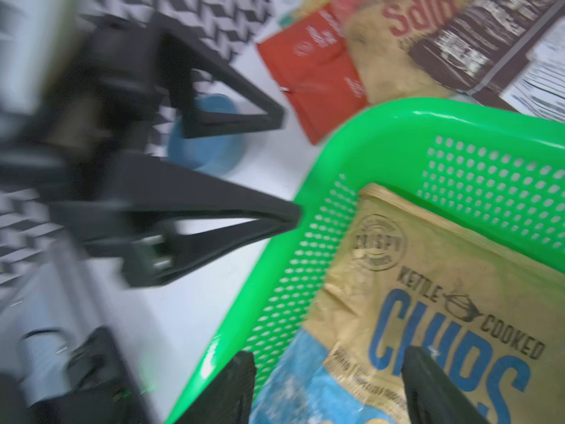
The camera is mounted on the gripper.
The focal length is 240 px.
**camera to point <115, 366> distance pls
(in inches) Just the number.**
11.8

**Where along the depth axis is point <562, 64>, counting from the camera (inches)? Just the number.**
7.4

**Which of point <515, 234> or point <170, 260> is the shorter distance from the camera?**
point <170, 260>

